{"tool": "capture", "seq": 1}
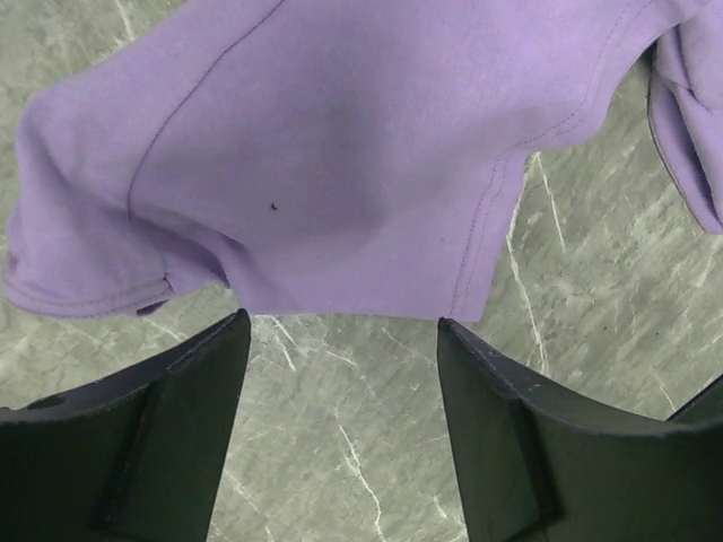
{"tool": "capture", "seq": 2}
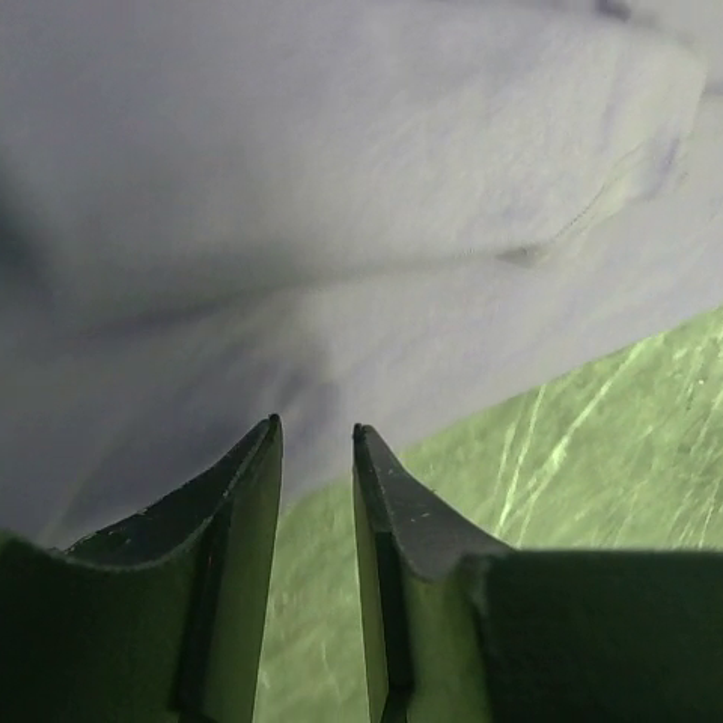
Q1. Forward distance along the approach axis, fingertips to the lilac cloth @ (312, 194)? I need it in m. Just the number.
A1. 0.045

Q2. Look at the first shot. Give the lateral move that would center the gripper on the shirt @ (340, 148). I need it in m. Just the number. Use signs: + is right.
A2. -0.002

